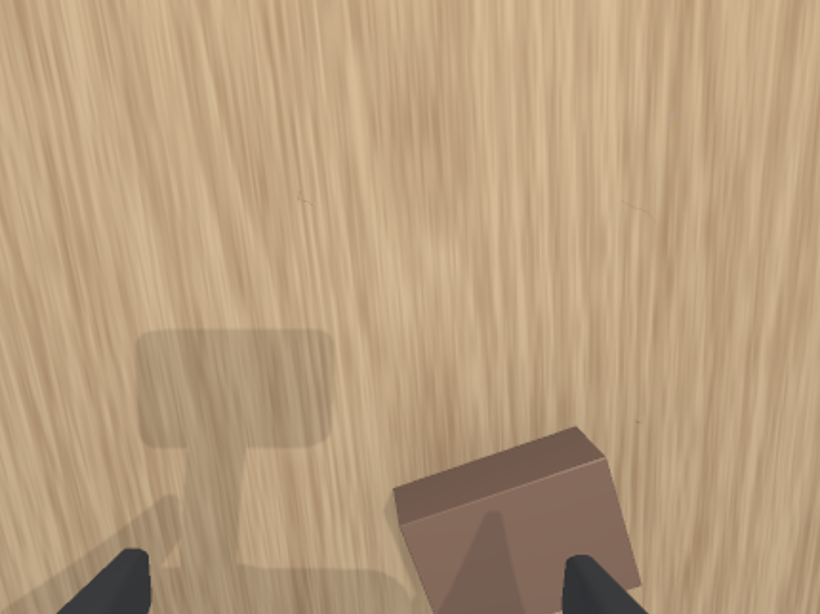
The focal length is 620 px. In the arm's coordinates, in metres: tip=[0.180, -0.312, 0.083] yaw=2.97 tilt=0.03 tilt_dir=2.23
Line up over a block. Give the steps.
Block: pixel (512, 532)
Where the gripper would land: (351, 445)
Gap right in the image ≈ 0.044 m
Gap up in the image ≈ -0.017 m
Image right, in the arm's axes = (cos(yaw), sin(yaw)) = (cos(2.97), sin(2.97)) = (-0.985, 0.171)
Image up, in the arm's axes = (-sin(yaw), cos(yaw)) = (-0.171, -0.985)
Move = gap right × image right + gap up × image up = 0.044 × (-0.985, 0.171) + (-0.017) × (-0.171, -0.985) = (-0.040, 0.024) m
Goal = tip + move = (0.180, -0.312) + (-0.040, 0.024) = (0.140, -0.288) m
Distance to move = √((-0.040)² + 0.024²) = 0.047 m
Lined up before moving (within 0.02 m)? 0.047 ≥ 0.02, so no
